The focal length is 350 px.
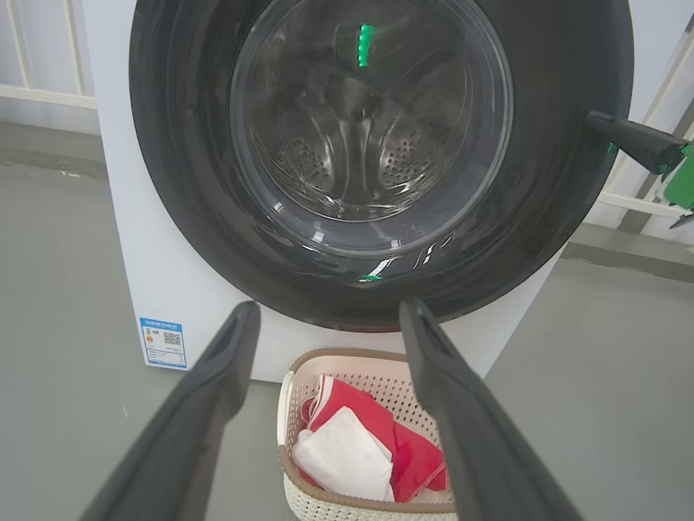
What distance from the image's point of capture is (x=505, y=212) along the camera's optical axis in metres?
0.435

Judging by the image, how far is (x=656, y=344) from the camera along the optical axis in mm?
1040

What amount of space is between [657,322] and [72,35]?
217.5 centimetres

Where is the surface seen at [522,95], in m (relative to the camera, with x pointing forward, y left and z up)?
(0.376, -0.184, 0.172)

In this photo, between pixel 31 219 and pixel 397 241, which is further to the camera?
pixel 31 219

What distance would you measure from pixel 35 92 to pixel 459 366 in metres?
1.734

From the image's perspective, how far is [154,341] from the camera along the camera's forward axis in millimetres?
589

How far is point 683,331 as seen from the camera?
3.717 feet

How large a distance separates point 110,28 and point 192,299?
356mm

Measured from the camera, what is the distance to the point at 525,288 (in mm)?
526

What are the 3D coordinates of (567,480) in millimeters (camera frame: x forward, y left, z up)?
(592, -388, -386)

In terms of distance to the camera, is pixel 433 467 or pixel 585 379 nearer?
pixel 433 467

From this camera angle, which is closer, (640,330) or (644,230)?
(640,330)

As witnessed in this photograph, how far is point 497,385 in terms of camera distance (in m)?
0.783

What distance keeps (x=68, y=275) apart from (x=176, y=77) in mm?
720

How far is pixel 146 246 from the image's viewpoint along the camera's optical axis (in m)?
0.488

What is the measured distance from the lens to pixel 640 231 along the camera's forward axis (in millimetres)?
1684
